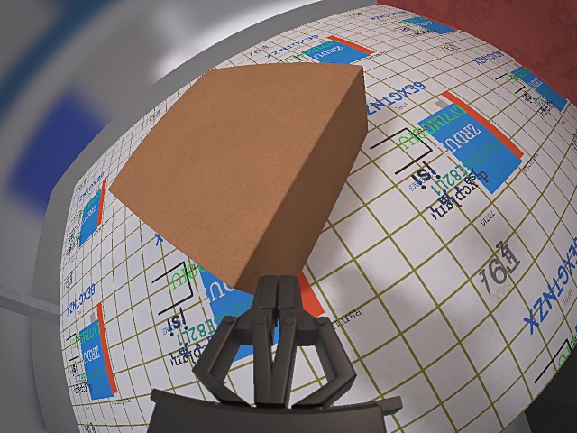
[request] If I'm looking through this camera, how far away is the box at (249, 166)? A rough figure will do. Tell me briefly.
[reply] Around 16 centimeters.
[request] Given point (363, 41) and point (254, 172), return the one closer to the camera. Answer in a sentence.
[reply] Point (254, 172) is closest.
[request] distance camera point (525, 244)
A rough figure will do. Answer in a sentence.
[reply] It's 15 centimeters away.
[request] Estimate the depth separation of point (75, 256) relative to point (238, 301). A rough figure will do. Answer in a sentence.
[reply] The gap is 14 centimeters.
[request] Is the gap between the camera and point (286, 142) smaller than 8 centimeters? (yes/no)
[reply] No.
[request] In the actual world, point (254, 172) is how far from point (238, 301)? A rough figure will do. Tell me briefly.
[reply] Roughly 13 centimeters in a straight line.
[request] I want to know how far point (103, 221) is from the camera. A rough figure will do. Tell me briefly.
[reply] 36 centimeters or so.
